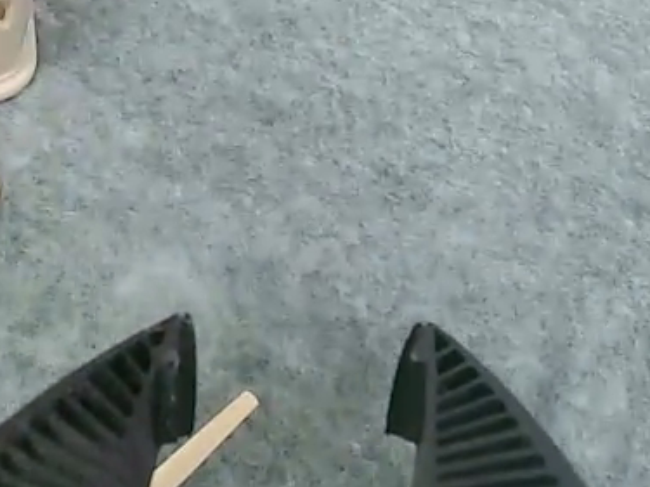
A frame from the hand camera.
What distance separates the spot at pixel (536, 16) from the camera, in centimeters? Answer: 29.3 centimeters.
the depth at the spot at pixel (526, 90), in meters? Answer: 0.271 meters.
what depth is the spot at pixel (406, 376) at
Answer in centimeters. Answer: 12.3 centimeters.
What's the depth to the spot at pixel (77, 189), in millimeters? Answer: 194 millimeters.
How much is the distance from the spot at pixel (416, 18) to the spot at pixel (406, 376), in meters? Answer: 0.177 meters.
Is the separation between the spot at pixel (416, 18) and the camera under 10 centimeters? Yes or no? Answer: No.
